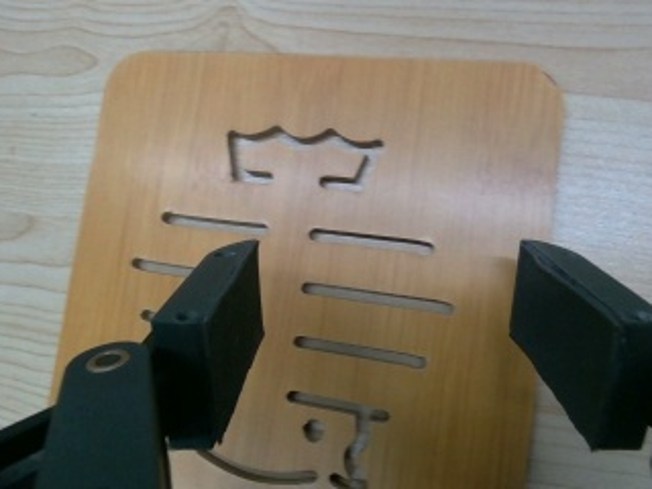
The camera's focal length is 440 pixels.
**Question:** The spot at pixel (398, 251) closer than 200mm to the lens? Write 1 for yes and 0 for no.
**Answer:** 1

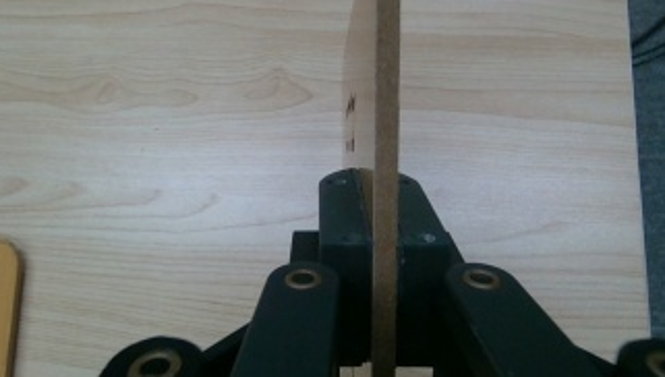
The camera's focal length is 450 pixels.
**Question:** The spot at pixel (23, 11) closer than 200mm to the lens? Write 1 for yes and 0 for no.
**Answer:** 0

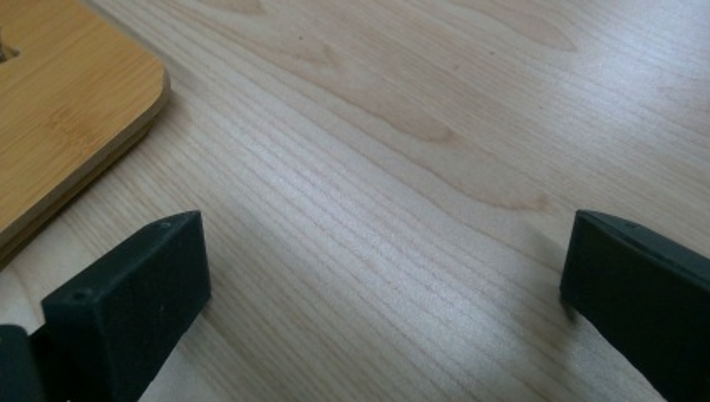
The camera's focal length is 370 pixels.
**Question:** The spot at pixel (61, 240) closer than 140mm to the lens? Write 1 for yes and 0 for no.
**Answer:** 1

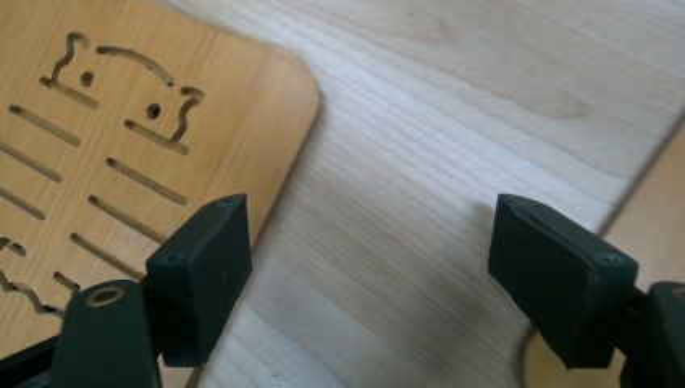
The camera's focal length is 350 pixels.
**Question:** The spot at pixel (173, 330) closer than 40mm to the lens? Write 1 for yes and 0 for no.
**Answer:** 0

